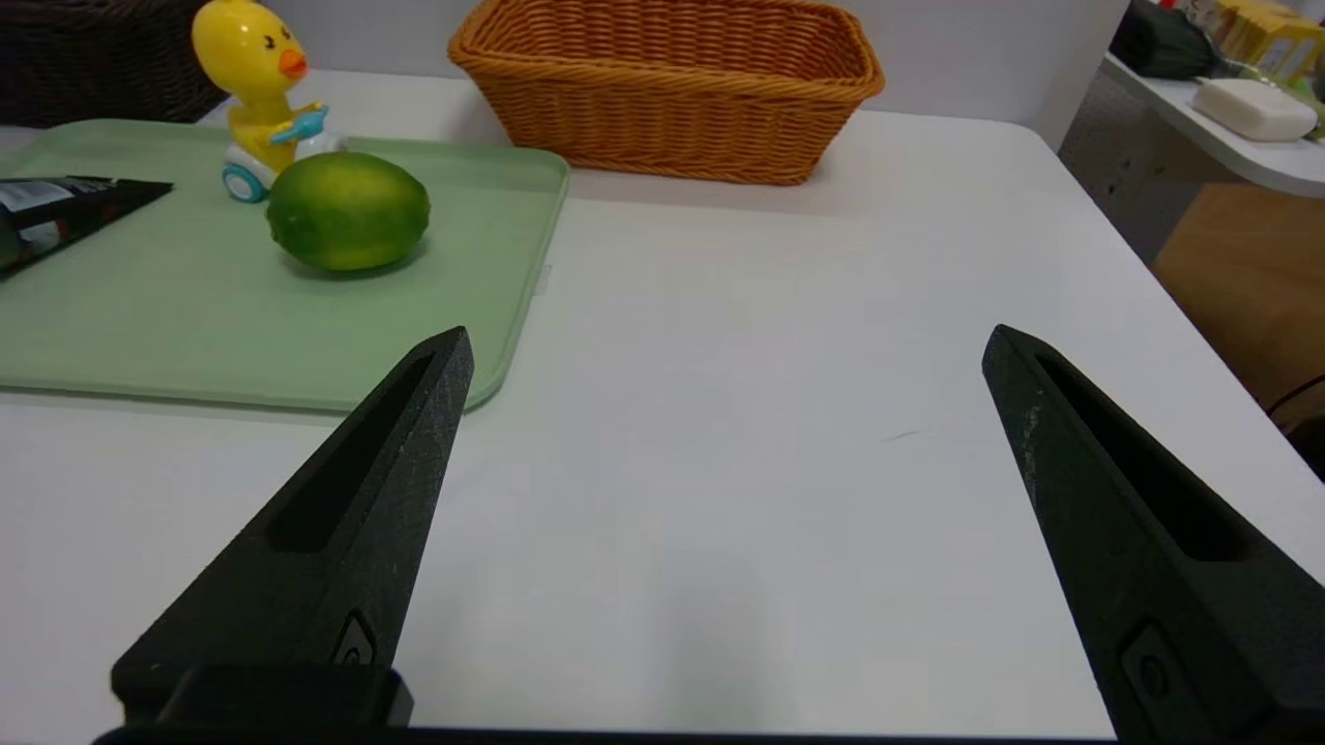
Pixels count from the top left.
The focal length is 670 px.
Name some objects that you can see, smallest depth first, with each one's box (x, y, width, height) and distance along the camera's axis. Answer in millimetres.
1. green tray: [0, 120, 569, 291]; 371 mm
2. yellow plastic object: [192, 0, 129, 174]; 377 mm
3. brown wicker basket: [449, 0, 435, 184]; 425 mm
4. dark brown wicker basket: [0, 0, 225, 126]; 456 mm
5. white soap bar: [1191, 79, 127, 63]; 616 mm

